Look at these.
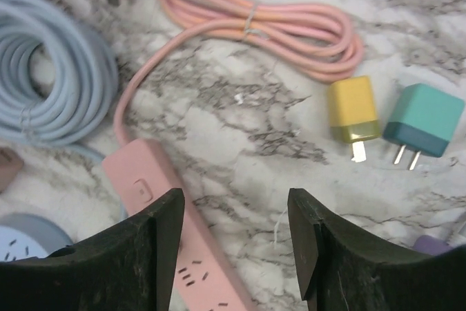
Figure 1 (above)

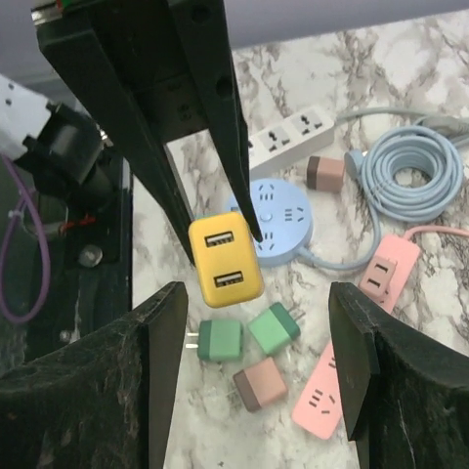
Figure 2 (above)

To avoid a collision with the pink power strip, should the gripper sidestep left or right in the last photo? left
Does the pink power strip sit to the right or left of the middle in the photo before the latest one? left
